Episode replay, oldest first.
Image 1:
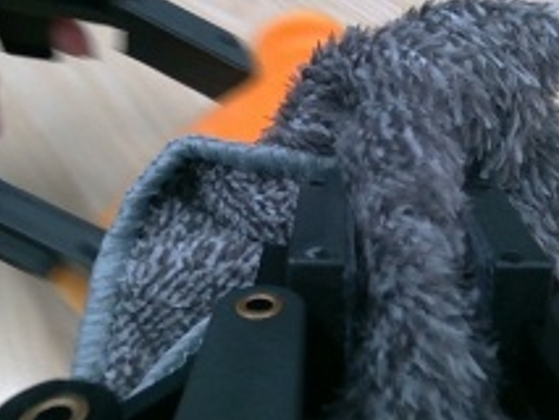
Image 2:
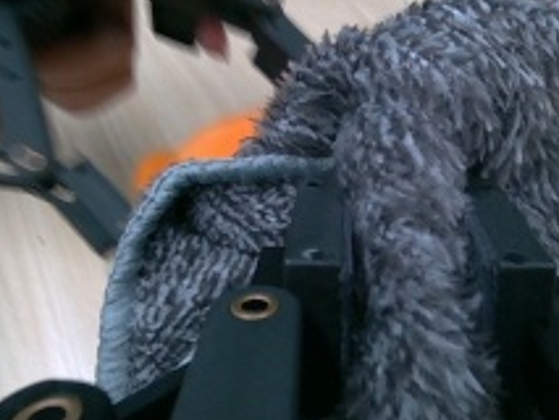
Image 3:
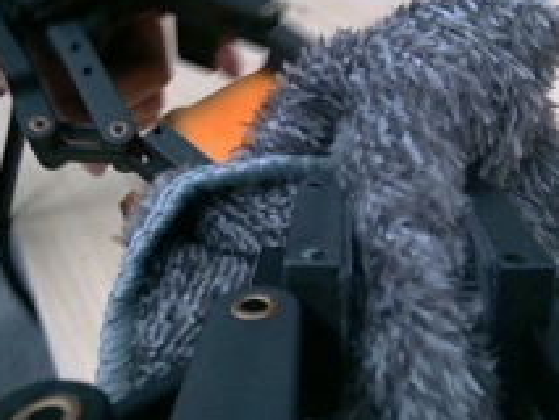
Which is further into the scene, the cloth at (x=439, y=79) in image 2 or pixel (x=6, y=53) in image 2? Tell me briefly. Pixel (x=6, y=53) in image 2, it's more distant.
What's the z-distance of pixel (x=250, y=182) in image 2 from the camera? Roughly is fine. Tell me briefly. The depth is 116 mm.
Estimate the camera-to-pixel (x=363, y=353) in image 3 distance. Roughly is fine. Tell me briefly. Estimated at 79 mm.
